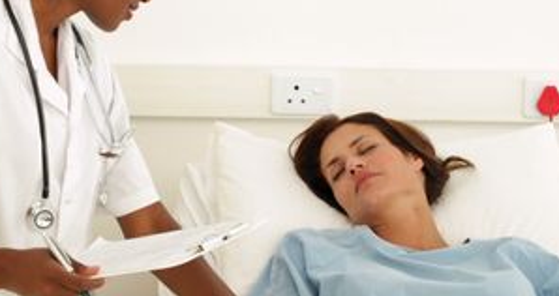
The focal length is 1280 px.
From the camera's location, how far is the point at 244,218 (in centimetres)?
239

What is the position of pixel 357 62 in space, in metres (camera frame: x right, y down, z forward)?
(0.16, -0.18, 2.71)

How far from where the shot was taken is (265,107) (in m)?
2.69

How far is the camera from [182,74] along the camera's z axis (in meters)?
2.67

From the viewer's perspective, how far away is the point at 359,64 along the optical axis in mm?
2709

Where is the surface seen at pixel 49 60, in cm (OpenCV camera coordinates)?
(-33, -12, 179)

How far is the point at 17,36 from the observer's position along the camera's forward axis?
1675 millimetres

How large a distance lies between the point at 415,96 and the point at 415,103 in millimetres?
16

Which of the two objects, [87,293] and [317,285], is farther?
[317,285]

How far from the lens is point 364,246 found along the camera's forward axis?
2.25 metres

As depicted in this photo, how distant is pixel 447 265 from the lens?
222 centimetres

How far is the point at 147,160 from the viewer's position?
2732mm

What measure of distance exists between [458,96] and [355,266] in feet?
2.13

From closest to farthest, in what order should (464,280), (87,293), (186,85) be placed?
1. (87,293)
2. (464,280)
3. (186,85)

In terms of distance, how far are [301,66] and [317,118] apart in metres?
0.12

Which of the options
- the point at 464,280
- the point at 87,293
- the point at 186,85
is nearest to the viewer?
the point at 87,293

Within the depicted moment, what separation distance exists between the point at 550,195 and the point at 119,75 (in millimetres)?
905

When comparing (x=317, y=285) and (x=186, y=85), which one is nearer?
(x=317, y=285)

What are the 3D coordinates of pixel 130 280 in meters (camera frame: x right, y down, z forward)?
(-0.33, 0.29, 2.78)

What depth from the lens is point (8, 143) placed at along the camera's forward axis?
168 centimetres

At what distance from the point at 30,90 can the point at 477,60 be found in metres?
1.27

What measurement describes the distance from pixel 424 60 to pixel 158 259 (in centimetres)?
135
